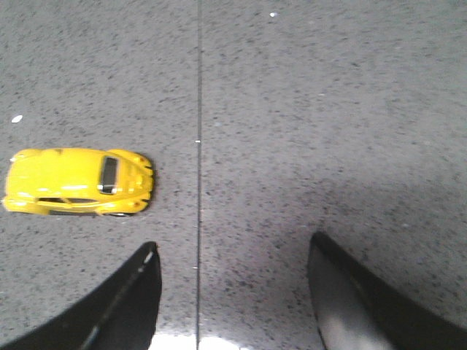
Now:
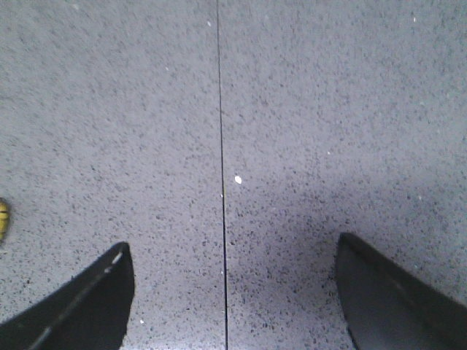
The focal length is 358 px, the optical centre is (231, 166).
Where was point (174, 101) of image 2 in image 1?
[149, 41]
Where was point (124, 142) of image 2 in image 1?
[91, 84]
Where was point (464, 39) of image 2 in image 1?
out of view
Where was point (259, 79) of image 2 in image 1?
[244, 16]
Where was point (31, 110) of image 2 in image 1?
out of view
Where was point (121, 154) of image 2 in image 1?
[88, 97]
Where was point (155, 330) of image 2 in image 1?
hidden
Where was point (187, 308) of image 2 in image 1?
hidden
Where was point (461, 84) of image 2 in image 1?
out of view
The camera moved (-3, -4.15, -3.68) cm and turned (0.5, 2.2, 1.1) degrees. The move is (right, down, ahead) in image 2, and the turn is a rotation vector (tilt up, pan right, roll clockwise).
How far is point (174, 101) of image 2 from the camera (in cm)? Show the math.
In image 1: (149, 41)
Lens distortion: small
With the camera's turn undone = (149, 41) rotated by (-0.5, -2.2, -1.1) degrees = (132, 45)
Disparity in y = 45 - 101 = -56 px
Pixels from centre = 45 - 166 = -121 px
Depth = (focal length · move down - pixels from centre · move ahead) / disparity = (358 · (-4.15) - (-121) · (-3.68)) / (-56) = (-1485.7 - 445.28) / (-56) = -1930.98 / (-56) = 34.5 cm
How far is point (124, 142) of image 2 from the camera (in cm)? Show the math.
In image 1: (91, 84)
Lens distortion: small
With the camera's turn undone = (91, 84) rotated by (-0.5, -2.2, -1.1) degrees = (74, 89)
Disparity in y = 89 - 142 = -53 px
Pixels from centre = 89 - 166 = -77 px
Depth = (focal length · move down - pixels from centre · move ahead) / disparity = (358 · (-4.15) - (-77) · (-3.68)) / (-53) = (-1485.7 - 283.36) / (-53) = -1769.06 / (-53) = 33.4 cm
